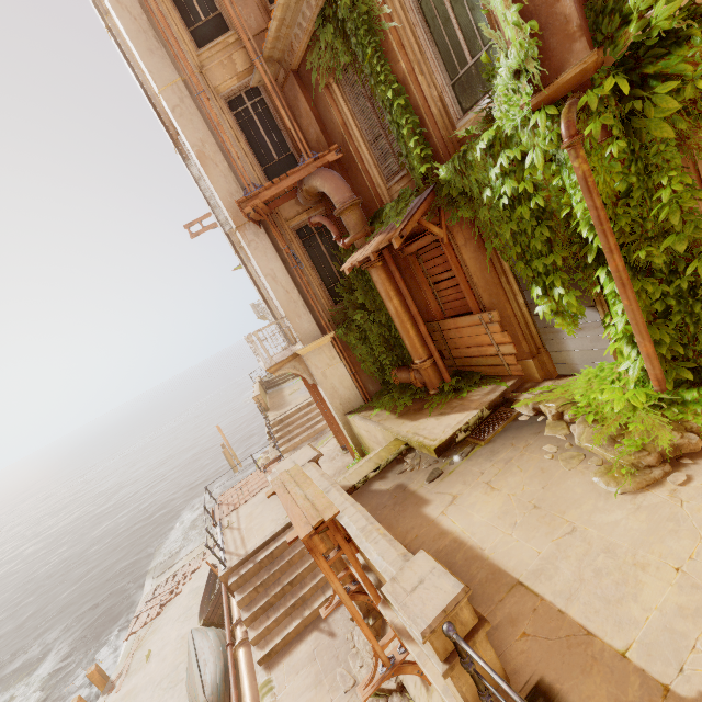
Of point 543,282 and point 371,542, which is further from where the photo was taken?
point 543,282

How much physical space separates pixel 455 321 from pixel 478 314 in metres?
0.74

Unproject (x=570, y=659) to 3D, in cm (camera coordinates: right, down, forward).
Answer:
(193, 271, 308)

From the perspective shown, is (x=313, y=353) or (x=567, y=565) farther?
(x=313, y=353)

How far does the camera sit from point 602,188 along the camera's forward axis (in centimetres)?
456

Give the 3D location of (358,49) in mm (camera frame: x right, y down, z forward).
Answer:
(135, -5690, 6633)

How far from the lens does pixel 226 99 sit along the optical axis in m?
9.73

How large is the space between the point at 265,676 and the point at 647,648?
8723 millimetres

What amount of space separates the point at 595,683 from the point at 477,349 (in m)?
6.12

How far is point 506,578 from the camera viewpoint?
4.01m

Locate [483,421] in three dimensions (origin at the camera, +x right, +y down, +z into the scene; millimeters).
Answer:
(2676, 1432, 7105)

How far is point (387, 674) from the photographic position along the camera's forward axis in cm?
517

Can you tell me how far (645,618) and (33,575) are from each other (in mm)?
60491

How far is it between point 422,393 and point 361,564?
505cm

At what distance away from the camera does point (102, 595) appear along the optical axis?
28641 mm

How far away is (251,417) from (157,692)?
48.9 meters

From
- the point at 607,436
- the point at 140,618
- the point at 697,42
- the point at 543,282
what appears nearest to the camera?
the point at 697,42

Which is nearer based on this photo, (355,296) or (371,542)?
(371,542)

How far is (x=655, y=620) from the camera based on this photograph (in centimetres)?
305

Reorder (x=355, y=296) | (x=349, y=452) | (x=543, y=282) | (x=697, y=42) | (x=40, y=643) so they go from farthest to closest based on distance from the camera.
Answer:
(x=40, y=643) > (x=349, y=452) > (x=355, y=296) > (x=543, y=282) > (x=697, y=42)

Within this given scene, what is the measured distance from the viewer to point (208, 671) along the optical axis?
34.3 ft

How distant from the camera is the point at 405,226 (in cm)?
630

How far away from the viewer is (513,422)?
6.61 meters
